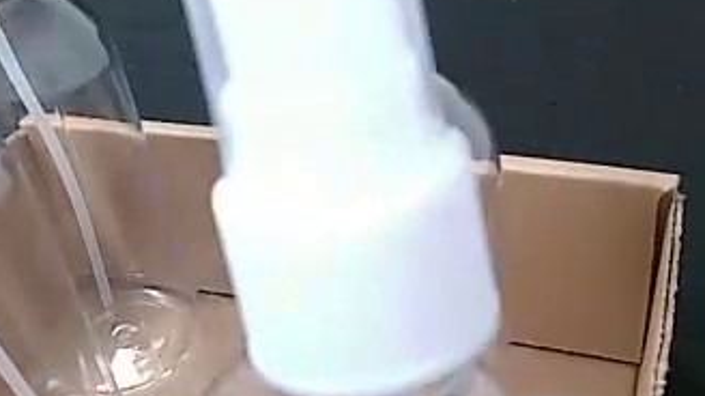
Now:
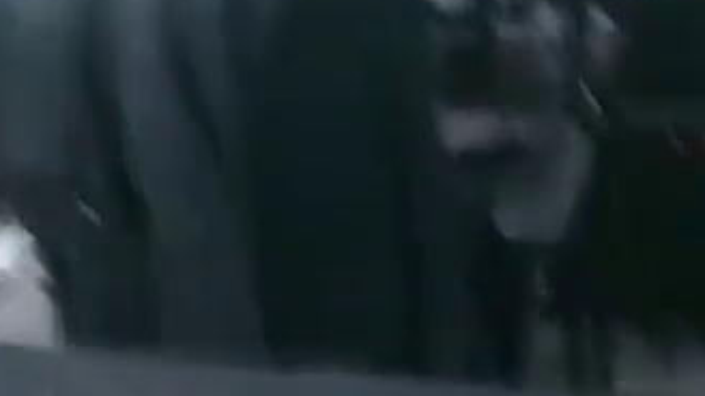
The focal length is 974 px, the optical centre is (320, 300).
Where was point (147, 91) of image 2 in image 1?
out of view
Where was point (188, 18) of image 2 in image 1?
out of view
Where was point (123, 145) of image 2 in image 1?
out of view
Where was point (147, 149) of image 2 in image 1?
out of view
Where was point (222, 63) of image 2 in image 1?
out of view
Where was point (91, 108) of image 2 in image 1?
out of view
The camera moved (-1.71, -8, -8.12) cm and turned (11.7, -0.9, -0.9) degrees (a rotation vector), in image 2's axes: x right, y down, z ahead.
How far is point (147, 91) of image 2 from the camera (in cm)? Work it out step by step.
Same point in image 1: out of view, so can't triangulate
Depth ~ 60.7 cm
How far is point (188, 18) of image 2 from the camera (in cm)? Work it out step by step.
Same point in image 1: out of view, so can't triangulate
Depth ~ 58.8 cm
